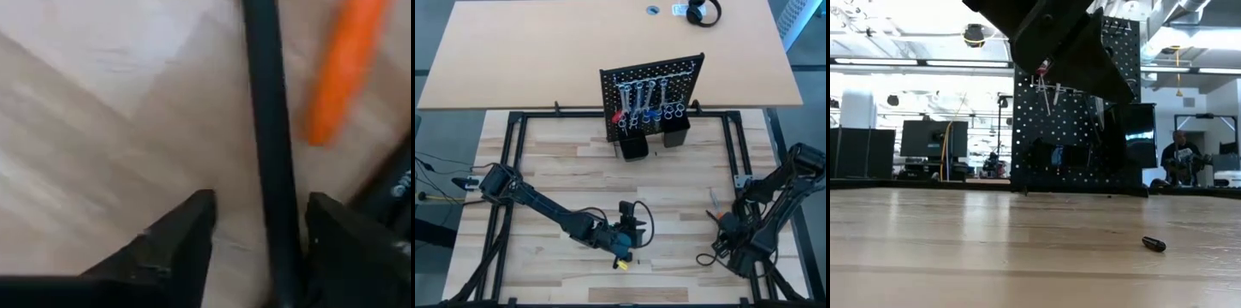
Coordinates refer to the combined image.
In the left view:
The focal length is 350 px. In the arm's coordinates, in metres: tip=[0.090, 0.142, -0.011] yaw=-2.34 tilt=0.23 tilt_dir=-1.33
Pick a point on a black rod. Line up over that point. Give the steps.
Black rod: at (267, 137)
Spot straight below the gripper: (258, 207)
Gap right in the picture: about 0.001 m
Gap up in the picture: about 0.023 m
Picture right, in the arm's axes = (cos(yaw), sin(yaw)) = (cos(-2.34), sin(-2.34)) = (-0.696, -0.718)
Picture up, in the arm's axes = (-sin(yaw), cos(yaw)) = (0.718, -0.696)
Move = gap right * picture right + gap up * picture up = 0.001 * (-0.696, -0.718) + 0.023 * (0.718, -0.696) = (0.016, -0.017) m
New position = tip + move = (0.090, 0.142) + (0.016, -0.017) = (0.106, 0.125) m
Distance to move = sqrt(0.016^2 + (-0.017)^2) = 0.023 m
Lined up before the move (within 0.02 m)? 0.023 >= 0.02, so no
